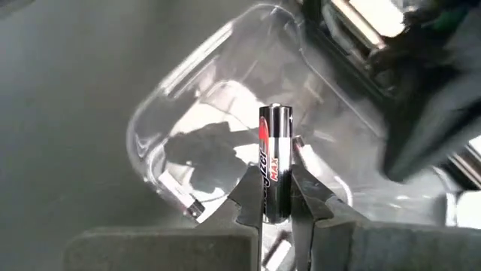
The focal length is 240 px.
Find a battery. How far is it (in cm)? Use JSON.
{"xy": [276, 113], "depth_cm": 10.6}
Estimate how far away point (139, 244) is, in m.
0.04
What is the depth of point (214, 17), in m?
0.31
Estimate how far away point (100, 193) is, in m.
0.21
